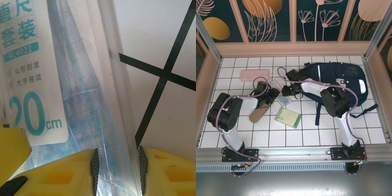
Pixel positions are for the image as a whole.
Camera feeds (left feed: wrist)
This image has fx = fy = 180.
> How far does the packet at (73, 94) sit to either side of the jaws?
left: 26 mm
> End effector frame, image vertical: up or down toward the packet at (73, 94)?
up
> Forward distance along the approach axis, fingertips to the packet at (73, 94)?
27 mm
